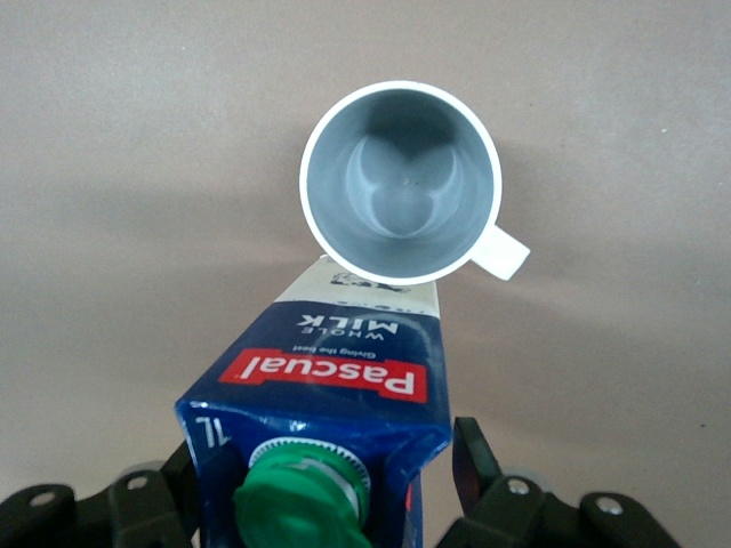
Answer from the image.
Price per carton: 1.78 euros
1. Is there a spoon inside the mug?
No, there is no spoon in the mug.
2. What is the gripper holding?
A blue carton of Pascual whole milk
3. the milk at pixel column 326, row 394 vs the cup at pixel column 402, row 184, which is further away
Format: JSON
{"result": "cup"}
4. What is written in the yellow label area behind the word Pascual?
The label area behind the word Pascual is red, not yellow, and it just shows that brand name.
5. Estimate the camera's range to point column 505, row 89. I need it in cm. Format: JSON
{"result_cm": 25.5}
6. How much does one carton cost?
One carton costs 1.78 euros.
